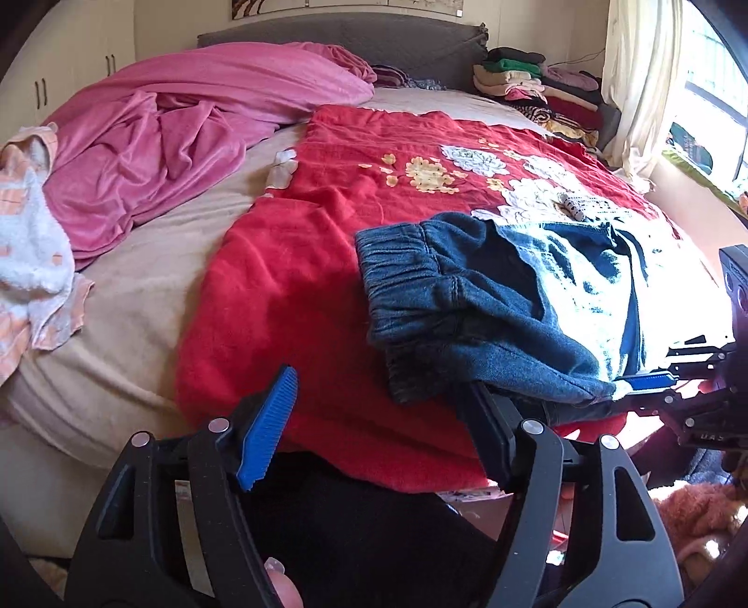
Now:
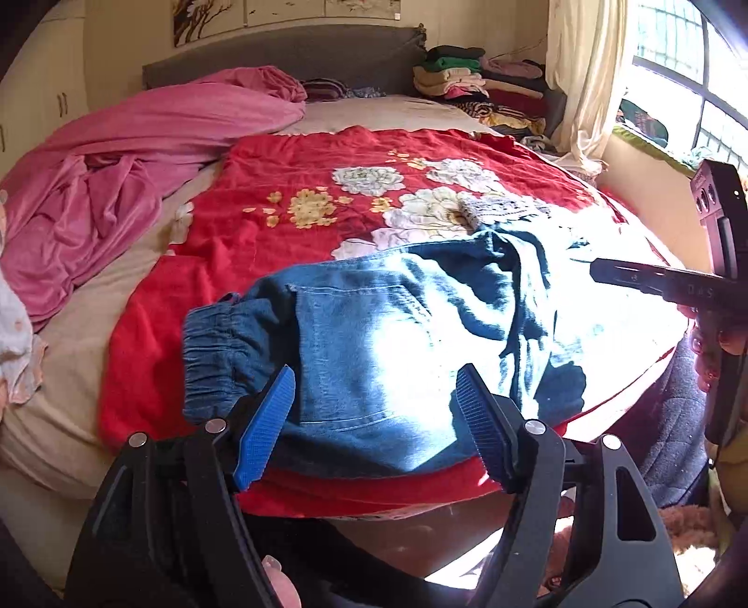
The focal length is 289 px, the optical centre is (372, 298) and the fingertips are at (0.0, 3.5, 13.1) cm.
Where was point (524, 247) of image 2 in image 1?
[629, 242]
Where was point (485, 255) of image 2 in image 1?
[604, 242]
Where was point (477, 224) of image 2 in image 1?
[582, 217]
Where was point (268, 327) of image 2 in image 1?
[465, 251]
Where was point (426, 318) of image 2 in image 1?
[571, 286]
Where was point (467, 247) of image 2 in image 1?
[592, 232]
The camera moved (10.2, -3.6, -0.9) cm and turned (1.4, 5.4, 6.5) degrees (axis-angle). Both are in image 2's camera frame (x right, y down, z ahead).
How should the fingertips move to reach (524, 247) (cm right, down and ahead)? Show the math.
Match in image 1: (629, 242)
Lens distortion: too large to triangulate
Estimated depth ≈ 25.2 cm
Right of the camera ≈ 14.8 cm
Down from the camera ≈ -5.0 cm
Offset = (right, down, depth) - fingertips = (14.8, -5.0, 25.2) - (0.0, 3.5, 13.1) = (14.8, -8.5, 12.1) cm
Is that point where the fingertips would close? no
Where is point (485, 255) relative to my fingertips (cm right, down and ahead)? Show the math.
Match in image 1: (604, 242)
Lens distortion: too large to triangulate
Estimated depth ≈ 25.0 cm
Right of the camera ≈ 10.3 cm
Down from the camera ≈ -4.0 cm
Offset = (right, down, depth) - fingertips = (10.3, -4.0, 25.0) - (0.0, 3.5, 13.1) = (10.3, -7.5, 11.9) cm
Is that point where the fingertips would close? no
